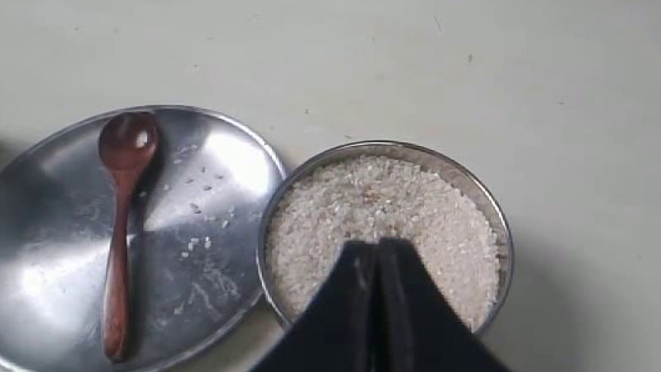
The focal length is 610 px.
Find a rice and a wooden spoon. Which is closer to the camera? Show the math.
Rice: at (366, 197), depth ≈ 37.0 cm
Wooden spoon: at (127, 141), depth ≈ 43.5 cm
Depths: 37.0 < 43.5
Answer: rice
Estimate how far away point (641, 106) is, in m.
0.51
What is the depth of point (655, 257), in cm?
41.1
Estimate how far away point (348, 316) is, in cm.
8.7
